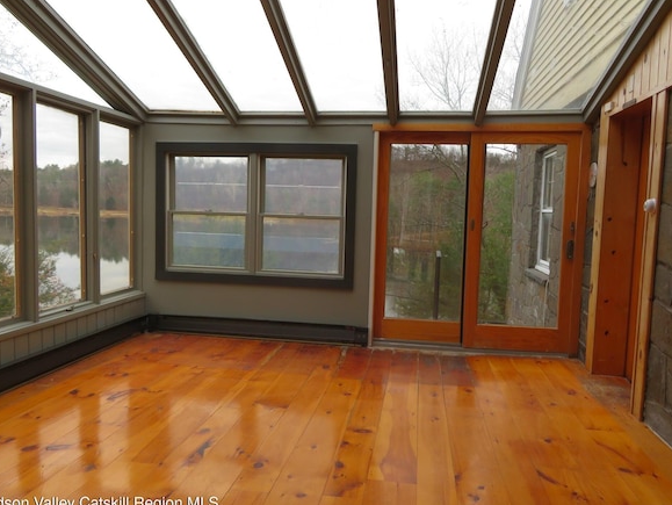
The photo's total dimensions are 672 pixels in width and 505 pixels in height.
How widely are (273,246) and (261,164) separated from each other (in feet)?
2.70

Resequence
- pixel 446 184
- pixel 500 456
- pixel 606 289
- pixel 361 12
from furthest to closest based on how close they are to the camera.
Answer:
pixel 446 184
pixel 606 289
pixel 361 12
pixel 500 456

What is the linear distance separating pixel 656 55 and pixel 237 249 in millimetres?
3728

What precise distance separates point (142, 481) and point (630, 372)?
346 centimetres

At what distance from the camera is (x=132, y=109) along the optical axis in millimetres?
4505

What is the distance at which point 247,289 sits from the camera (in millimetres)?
4731

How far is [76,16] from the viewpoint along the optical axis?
327 cm

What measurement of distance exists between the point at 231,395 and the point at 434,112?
2936 mm

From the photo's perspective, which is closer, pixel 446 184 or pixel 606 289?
pixel 606 289

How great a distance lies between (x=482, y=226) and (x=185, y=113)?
305cm

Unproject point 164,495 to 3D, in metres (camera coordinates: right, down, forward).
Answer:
(-0.75, 1.06, 2.08)

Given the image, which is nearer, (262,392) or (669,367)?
(669,367)

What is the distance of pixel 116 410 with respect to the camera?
2.95 meters

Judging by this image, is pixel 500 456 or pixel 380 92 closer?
pixel 500 456

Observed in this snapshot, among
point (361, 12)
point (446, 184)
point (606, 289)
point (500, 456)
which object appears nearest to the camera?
point (500, 456)

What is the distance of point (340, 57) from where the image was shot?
11.8 ft

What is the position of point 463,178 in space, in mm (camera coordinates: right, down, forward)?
(1180, -686, 4318)

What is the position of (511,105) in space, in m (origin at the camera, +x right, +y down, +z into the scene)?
(1.53, -1.28, 4.06)

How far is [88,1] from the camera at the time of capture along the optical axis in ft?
10.4

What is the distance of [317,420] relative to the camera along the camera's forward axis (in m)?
2.87

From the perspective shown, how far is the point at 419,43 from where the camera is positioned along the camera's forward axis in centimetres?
337

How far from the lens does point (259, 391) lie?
10.9 ft

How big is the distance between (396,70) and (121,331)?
3.41 metres
